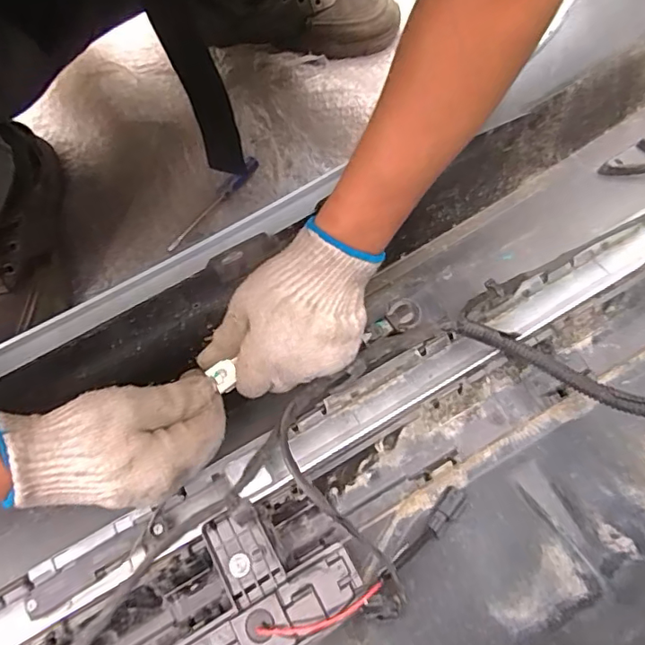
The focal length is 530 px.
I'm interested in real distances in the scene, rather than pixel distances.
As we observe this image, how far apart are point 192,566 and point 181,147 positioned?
0.355 meters

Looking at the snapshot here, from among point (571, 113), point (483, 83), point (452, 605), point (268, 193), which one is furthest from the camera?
point (268, 193)

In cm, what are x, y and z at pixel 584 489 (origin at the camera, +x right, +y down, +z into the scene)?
(18.1, 11.4, 37.8)

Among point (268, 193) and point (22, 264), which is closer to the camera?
point (22, 264)

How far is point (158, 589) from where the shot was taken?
0.369 m

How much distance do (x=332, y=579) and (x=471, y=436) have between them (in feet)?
0.467

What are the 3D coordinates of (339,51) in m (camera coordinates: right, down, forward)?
(0.018, -0.291, 0.547)

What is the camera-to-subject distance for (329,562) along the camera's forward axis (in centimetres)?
35.8

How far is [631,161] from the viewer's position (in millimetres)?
445

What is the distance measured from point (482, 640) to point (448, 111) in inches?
12.49

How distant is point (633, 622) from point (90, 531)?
13.60 inches

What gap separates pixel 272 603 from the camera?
13.46 inches

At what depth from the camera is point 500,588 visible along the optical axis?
35.6cm

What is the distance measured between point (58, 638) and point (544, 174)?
516 millimetres

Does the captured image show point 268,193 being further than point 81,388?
Yes

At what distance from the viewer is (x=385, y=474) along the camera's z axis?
0.401m

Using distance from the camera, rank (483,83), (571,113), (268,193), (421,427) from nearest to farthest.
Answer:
(483,83), (421,427), (571,113), (268,193)

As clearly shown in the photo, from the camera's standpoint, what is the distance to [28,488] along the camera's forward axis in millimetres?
300

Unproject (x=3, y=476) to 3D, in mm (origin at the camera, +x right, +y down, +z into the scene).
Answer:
(-177, 84, 295)

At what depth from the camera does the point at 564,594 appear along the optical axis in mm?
340

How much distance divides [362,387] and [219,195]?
9.18 inches

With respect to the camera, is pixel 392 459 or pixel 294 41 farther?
pixel 294 41

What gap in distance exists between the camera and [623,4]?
1.368 feet
